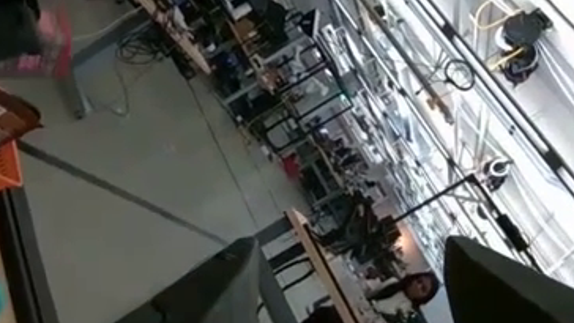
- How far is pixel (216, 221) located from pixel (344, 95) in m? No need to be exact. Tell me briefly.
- The distance separating pixel (216, 221) and pixel (344, 95) is roughly 2.0 m.
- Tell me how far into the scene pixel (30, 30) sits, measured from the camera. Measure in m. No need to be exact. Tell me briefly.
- Pixel (30, 30) sits 0.4 m from the camera.
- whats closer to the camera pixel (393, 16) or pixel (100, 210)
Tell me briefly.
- Comparing pixel (393, 16) and pixel (100, 210), the smaller distance from the camera belongs to pixel (100, 210).
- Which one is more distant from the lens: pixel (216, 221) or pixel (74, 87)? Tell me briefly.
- Between pixel (216, 221) and pixel (74, 87), the more distant from the lens is pixel (216, 221).
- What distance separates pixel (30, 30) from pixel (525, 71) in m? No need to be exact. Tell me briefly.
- Measured point to point, pixel (30, 30) and pixel (525, 71) are 4.4 m apart.
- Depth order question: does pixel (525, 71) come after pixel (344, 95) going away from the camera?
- no
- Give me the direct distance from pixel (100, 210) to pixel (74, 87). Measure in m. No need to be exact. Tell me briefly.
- The straight-line distance between pixel (100, 210) and pixel (74, 87) is 0.9 m.
